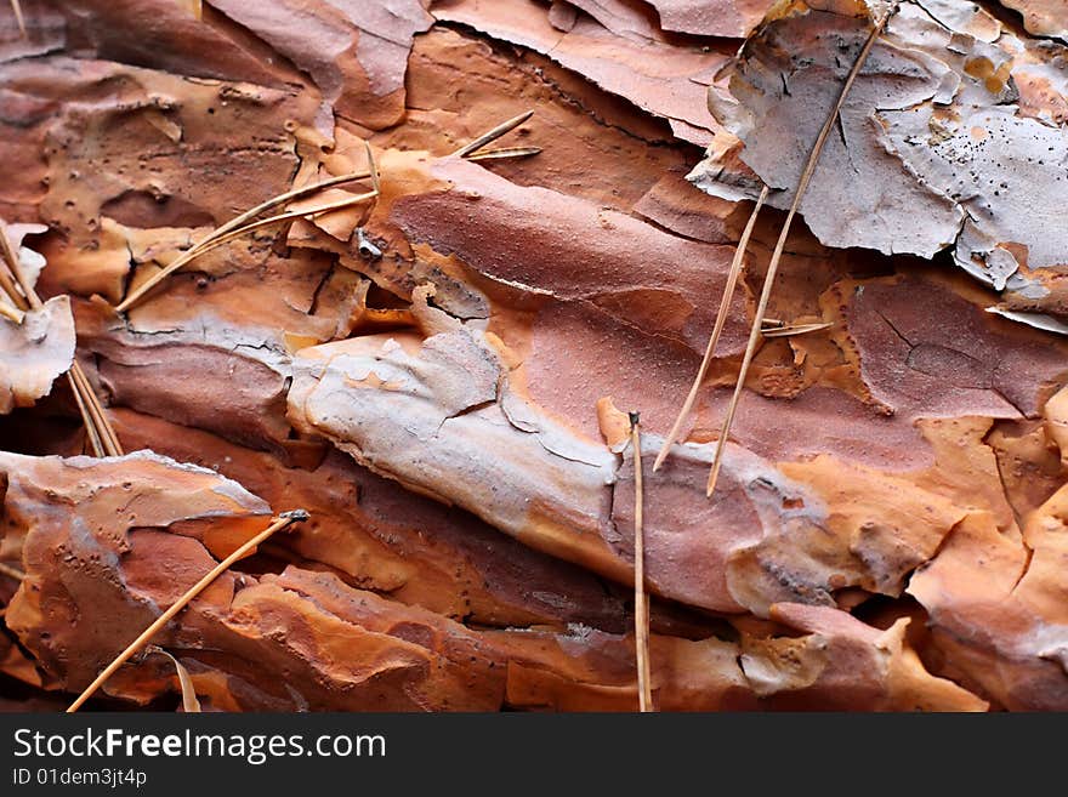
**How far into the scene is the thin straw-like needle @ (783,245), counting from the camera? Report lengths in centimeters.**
18.6 centimeters

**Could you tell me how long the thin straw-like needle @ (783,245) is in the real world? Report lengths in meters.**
0.057 meters

